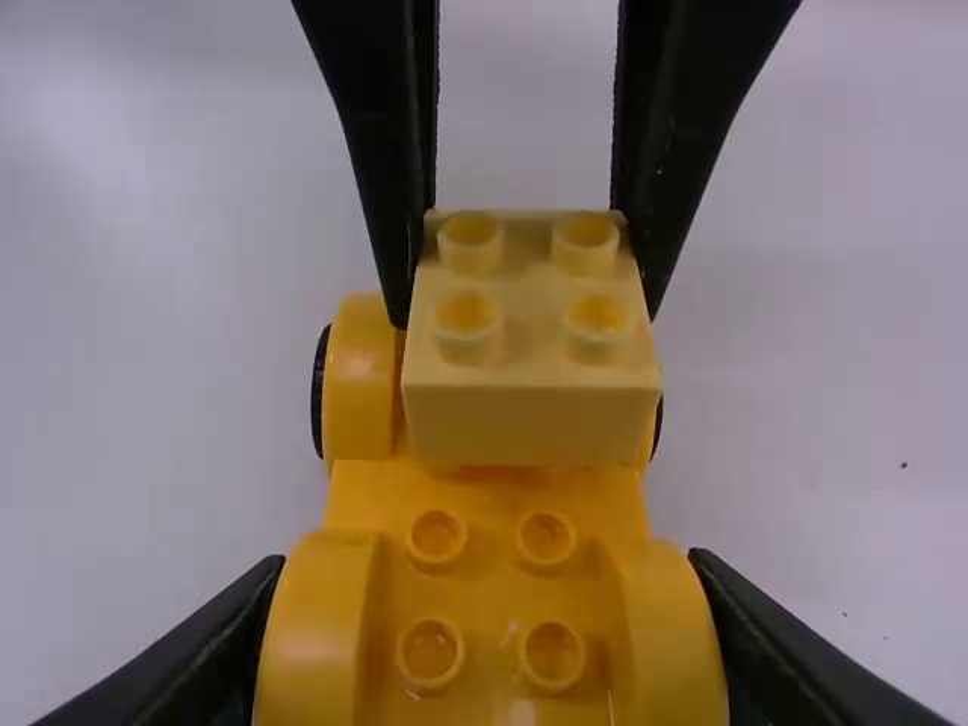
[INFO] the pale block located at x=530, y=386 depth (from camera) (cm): 7.6
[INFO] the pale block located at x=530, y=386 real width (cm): 3.3
